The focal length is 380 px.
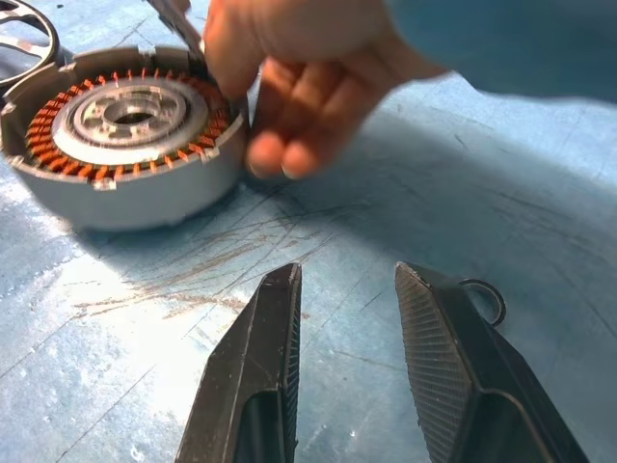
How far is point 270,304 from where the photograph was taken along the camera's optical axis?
0.252ft

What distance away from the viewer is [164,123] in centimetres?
15.2

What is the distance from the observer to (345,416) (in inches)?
4.64

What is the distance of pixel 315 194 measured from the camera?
0.170 meters

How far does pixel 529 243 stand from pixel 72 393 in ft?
0.582

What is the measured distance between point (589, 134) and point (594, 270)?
0.290 feet

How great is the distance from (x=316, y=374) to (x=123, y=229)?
0.090 metres

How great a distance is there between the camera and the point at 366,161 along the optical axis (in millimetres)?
183

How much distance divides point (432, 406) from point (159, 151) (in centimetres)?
12.3

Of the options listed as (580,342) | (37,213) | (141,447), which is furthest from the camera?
(37,213)

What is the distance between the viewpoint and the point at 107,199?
5.22 inches

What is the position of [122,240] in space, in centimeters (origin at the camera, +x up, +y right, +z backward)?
(-0.4, -7.3, -15.4)

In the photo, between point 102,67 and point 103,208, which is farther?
point 102,67

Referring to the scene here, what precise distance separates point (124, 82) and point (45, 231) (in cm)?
7.2

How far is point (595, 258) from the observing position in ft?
0.504

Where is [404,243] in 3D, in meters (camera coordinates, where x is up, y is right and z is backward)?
(-0.005, 0.041, -0.156)

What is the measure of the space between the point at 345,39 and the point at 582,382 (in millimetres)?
132

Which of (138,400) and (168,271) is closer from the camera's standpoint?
(138,400)

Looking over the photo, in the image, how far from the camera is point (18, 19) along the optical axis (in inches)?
8.87

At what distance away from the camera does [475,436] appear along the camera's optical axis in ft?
0.201

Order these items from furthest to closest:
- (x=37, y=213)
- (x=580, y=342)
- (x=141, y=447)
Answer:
(x=37, y=213), (x=580, y=342), (x=141, y=447)

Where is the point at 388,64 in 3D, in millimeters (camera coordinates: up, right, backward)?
(54, 27, -122)

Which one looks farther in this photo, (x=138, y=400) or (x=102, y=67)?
(x=102, y=67)
